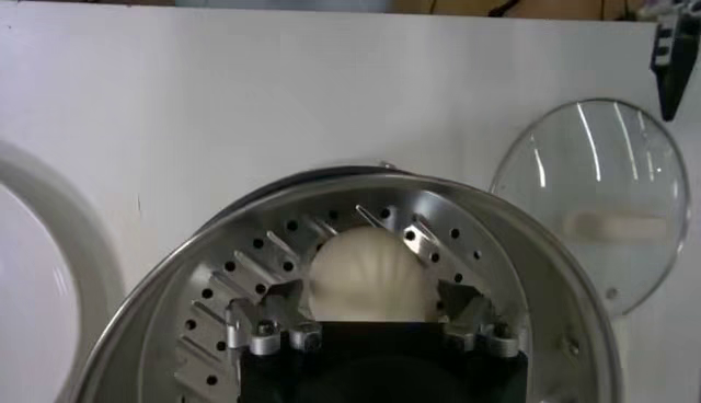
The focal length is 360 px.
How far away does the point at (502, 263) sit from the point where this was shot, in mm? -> About 267 mm.
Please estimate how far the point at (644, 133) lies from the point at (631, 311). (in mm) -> About 233 mm.
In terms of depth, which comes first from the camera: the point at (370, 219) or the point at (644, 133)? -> The point at (370, 219).
